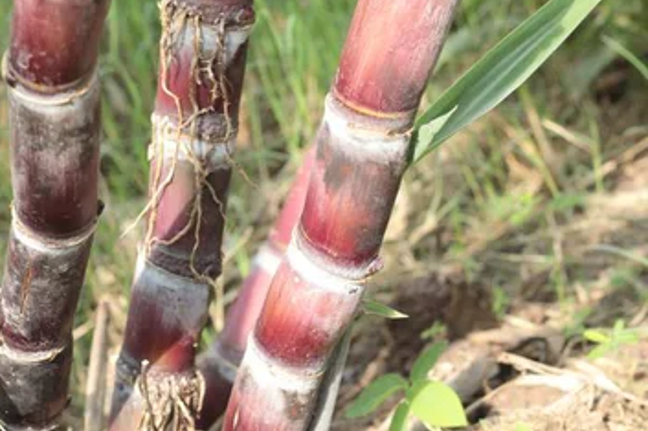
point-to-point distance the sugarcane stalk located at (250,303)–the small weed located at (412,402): 8.0 cm
